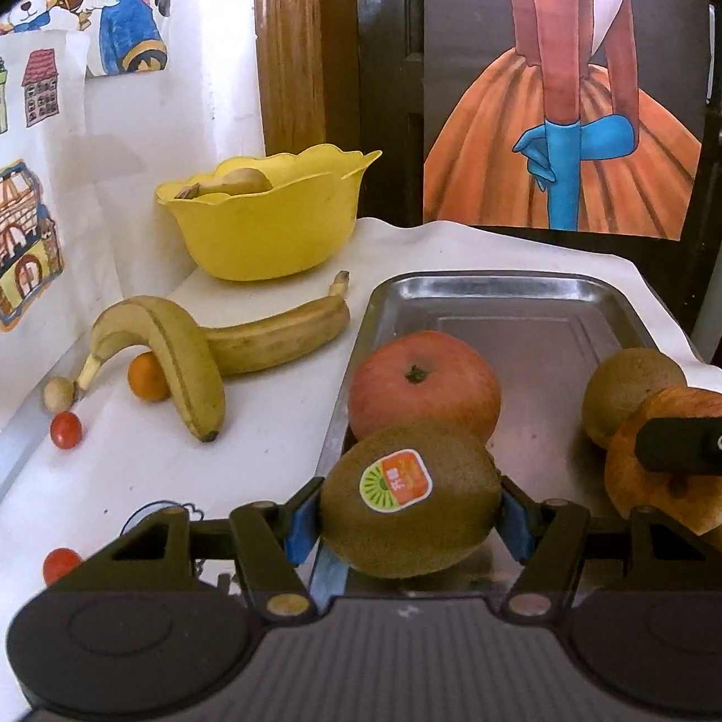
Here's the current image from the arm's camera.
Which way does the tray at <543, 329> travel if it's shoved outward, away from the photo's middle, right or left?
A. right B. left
A

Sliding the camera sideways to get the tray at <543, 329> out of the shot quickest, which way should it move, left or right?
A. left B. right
A

